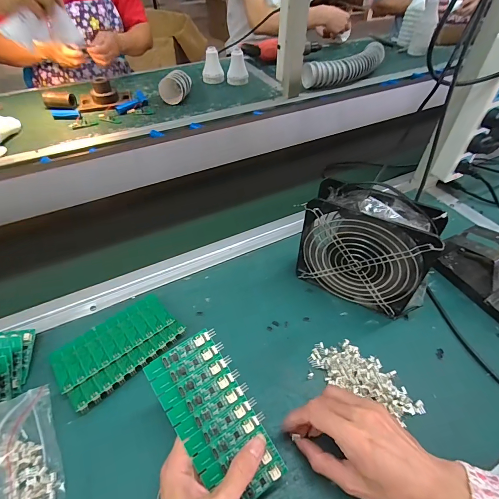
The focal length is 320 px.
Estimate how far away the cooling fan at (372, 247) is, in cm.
40.2
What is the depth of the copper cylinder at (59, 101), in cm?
84.0
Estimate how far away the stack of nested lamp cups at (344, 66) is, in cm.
99.5
